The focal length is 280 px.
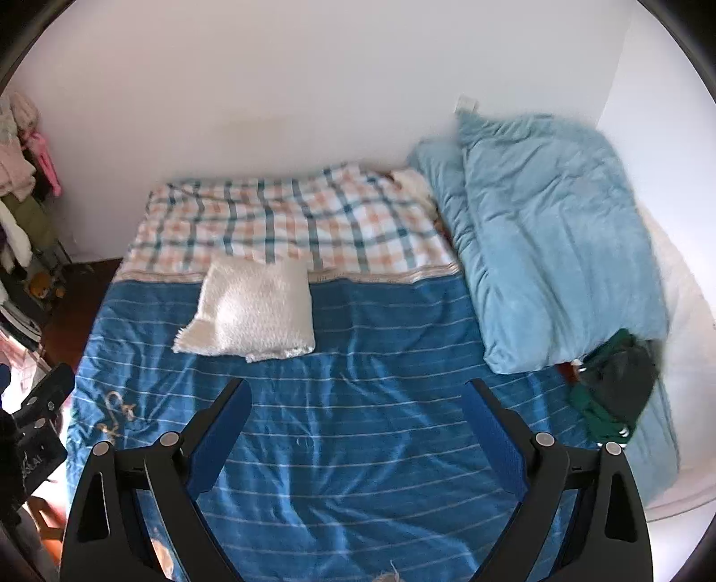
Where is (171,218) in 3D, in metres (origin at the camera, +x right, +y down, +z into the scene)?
(-0.698, -0.317, 0.828)

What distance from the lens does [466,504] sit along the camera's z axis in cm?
45.0

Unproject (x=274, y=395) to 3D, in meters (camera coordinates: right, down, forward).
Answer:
(-0.182, 0.201, 0.562)

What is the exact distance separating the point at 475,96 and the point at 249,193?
915 millimetres

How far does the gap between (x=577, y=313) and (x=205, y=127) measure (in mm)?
1286

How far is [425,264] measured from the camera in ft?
2.481

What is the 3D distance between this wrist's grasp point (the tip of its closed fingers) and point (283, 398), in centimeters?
49.1

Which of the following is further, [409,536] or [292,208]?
[292,208]

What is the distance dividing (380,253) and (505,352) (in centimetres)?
43.4

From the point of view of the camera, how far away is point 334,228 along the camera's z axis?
820 millimetres

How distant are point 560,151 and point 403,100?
0.593m

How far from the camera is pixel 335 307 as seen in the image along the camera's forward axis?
0.707 m

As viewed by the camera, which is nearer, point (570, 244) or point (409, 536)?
point (409, 536)

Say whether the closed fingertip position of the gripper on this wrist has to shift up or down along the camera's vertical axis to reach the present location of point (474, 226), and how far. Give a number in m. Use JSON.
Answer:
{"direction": "up", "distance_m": 0.252}

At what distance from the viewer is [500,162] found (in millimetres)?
718

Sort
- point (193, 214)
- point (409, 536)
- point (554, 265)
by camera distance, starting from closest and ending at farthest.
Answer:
point (409, 536) < point (554, 265) < point (193, 214)

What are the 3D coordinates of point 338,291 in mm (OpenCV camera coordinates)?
(-51, -31, 733)

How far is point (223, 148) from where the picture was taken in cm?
80.4

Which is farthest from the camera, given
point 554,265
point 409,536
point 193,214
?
point 193,214

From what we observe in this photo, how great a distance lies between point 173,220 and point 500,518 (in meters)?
1.353

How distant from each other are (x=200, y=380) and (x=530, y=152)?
1.185 metres

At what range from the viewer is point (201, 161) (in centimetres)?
82.2

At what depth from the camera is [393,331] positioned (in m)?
0.681

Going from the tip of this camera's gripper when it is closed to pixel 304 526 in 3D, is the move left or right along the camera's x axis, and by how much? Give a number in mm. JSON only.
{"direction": "left", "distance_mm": 105}

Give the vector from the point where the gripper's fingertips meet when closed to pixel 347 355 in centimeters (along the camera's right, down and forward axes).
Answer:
(-2.4, 8.4, 50.3)

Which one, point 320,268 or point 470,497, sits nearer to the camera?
point 470,497

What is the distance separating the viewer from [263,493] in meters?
0.436
